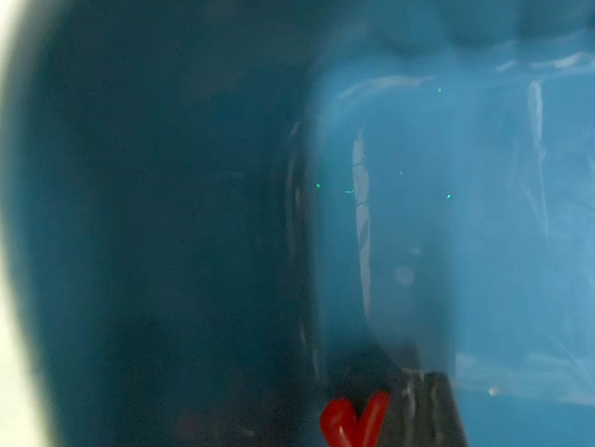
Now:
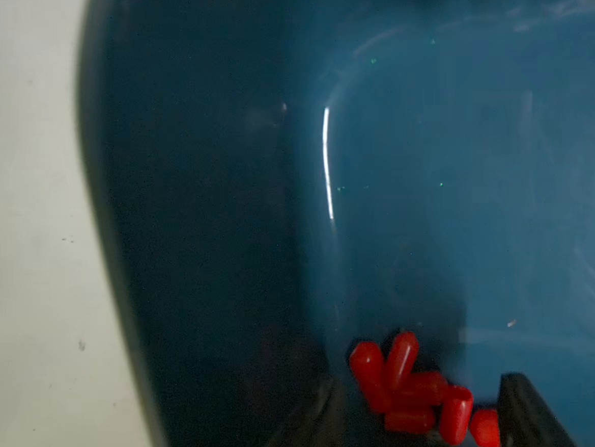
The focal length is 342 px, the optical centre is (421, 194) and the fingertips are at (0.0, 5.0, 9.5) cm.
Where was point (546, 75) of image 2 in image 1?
[537, 133]
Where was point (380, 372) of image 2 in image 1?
[352, 435]
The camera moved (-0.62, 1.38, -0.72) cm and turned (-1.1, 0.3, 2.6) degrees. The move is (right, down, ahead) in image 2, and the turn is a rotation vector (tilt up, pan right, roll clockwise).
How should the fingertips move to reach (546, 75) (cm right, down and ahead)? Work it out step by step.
Match in image 1: (537, 133)
Lens distortion: small, but non-square pixels can throw off triangulation
Estimated depth ≈ 10.0 cm
Right of the camera ≈ 3.6 cm
Down from the camera ≈ -3.3 cm
From the fingertips = (right, down, depth) − fingertips = (3.6, -3.3, 10.0) − (0.0, 5.0, 9.5) = (3.6, -8.3, 0.5) cm
Between the fingers? no
